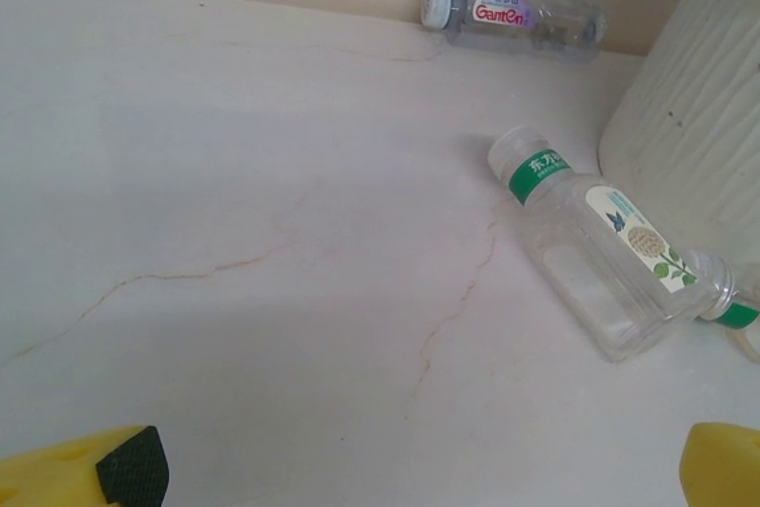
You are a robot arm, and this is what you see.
**Question:** Work out whether, in its camera frame, the gripper shifts up or down to point straight at the bottle near (x=479, y=13).
**Answer:** up

**Question:** sideways move needed to align with the bottle near (x=479, y=13) in inches? Use signs: + is right.
**Answer:** 2.1

**Question:** How far does the arm still need to advance before the fingertips are even with the bottle near (x=479, y=13) in inches?
**Answer:** 17.2

